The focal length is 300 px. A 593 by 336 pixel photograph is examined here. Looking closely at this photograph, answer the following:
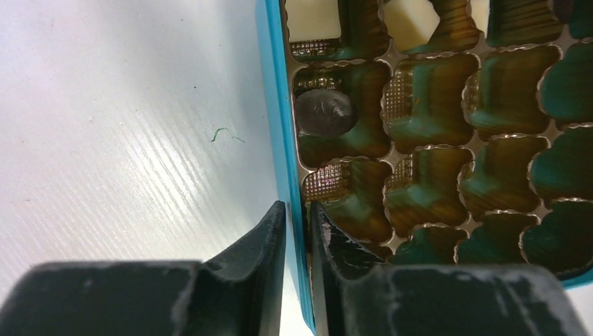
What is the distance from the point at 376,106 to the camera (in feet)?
0.48

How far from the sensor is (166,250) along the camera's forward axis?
177mm

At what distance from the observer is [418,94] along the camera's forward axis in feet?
0.53

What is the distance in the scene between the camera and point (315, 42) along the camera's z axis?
14.3 centimetres

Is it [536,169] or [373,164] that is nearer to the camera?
[373,164]

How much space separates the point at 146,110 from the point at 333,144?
98 mm

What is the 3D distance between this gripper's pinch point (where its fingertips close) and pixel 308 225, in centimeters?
1.7

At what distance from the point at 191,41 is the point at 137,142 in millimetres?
60

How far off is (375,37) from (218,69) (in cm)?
8.0

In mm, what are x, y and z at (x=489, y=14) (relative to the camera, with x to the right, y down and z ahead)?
(95, -78, 150)

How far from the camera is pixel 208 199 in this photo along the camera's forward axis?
174mm

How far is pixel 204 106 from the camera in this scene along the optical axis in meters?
0.16

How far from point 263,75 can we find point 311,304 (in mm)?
116

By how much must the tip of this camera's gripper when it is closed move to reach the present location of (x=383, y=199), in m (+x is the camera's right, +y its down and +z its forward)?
(0.044, -0.003, 0.005)

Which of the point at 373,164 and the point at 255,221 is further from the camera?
the point at 255,221

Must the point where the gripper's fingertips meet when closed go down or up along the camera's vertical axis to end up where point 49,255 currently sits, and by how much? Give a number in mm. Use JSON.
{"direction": "down", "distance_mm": 29}

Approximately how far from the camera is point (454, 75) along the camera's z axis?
0.15 metres

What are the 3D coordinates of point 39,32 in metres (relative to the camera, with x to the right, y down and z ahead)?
(-0.121, -0.063, 0.139)

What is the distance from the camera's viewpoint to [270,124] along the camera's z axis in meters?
0.16

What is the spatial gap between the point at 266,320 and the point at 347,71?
0.393 feet

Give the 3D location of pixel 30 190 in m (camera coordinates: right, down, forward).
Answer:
(-0.140, 0.011, 0.155)

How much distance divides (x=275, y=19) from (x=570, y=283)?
21.0 cm

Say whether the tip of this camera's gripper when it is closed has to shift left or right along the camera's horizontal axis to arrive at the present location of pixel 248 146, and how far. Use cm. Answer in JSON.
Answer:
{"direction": "left", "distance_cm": 2.8}

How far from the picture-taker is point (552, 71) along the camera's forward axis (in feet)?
0.50

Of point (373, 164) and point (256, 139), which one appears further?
point (256, 139)
